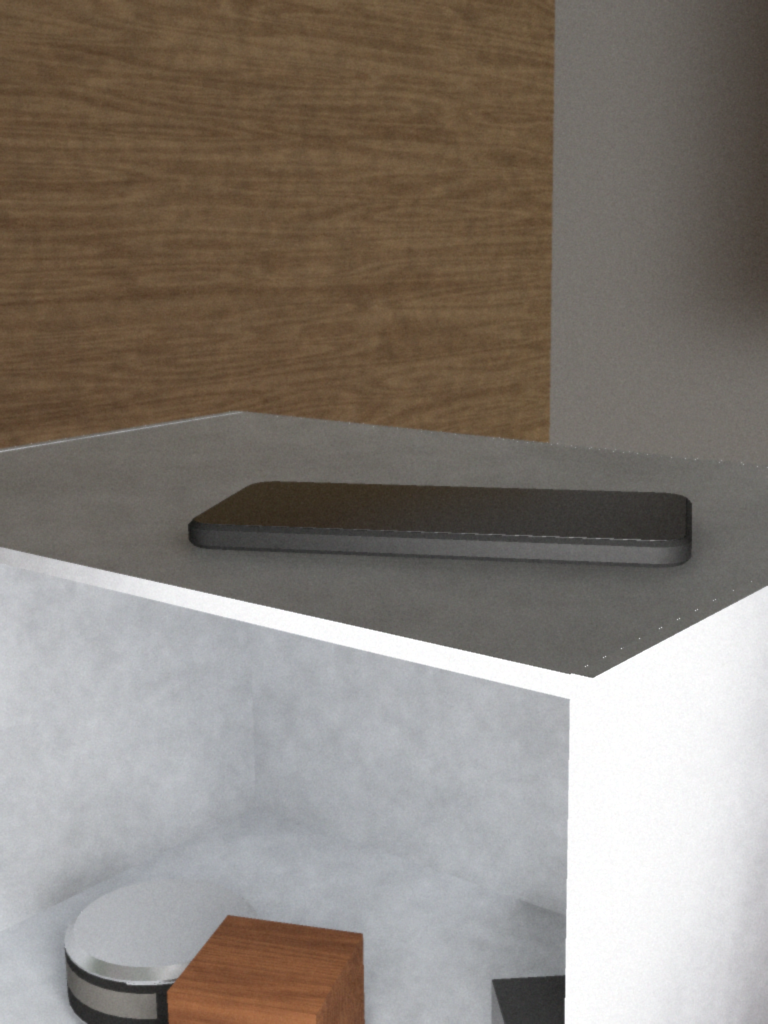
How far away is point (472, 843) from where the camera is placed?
69.0 cm

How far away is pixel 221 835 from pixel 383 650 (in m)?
0.450

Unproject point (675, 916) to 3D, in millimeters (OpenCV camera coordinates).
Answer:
(76, 106, 350)

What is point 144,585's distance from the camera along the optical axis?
0.391 metres

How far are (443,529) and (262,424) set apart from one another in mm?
298

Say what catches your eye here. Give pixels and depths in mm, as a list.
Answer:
- can [141, 946]: 570 mm

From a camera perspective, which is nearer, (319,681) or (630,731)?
(630,731)

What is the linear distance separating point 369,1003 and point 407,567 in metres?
0.274

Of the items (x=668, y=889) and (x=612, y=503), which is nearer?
(x=668, y=889)

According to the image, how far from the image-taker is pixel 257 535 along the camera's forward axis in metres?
0.420

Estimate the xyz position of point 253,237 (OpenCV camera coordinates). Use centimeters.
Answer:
(-44.2, -93.0, 452.5)

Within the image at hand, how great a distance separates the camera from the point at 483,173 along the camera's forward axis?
17.541 feet

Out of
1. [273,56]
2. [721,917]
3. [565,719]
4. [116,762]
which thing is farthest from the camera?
[273,56]

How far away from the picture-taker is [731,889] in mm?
379

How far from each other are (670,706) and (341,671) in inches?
16.04

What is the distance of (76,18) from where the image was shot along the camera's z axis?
3924mm

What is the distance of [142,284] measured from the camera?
4.221 m

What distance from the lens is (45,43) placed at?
3861 mm
